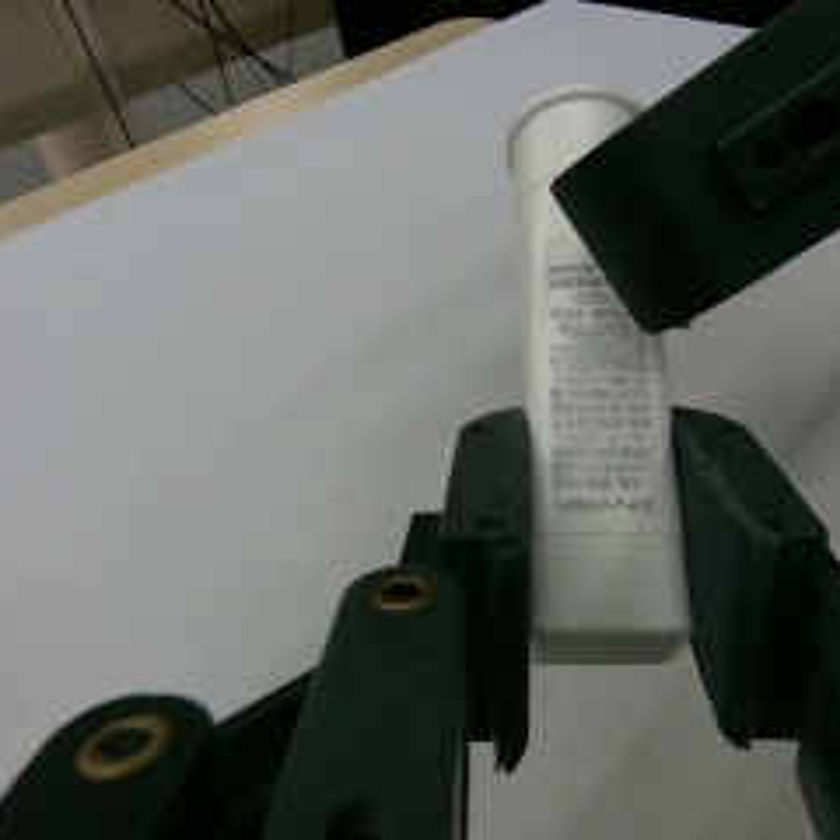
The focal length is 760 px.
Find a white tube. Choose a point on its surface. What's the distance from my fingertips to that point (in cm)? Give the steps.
Where the fingertips would meet: at (598, 471), depth ≈ 11.4 cm
White tube: at (610, 610), depth ≈ 8.2 cm
Forward = object depth - fingertip depth = 8.2 - 11.4 = -3.2 cm
Right of the fingertips ≈ -0.1 cm
Down from the fingertips ≈ 1.3 cm
Total distance = sqrt(forward^2 + right^2 + down^2) = sqrt((-3.2)^2 + (-0.1)^2 + 1.3^2) = 3.5 cm
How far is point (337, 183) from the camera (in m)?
0.335
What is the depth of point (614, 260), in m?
0.096
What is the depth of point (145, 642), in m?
0.173
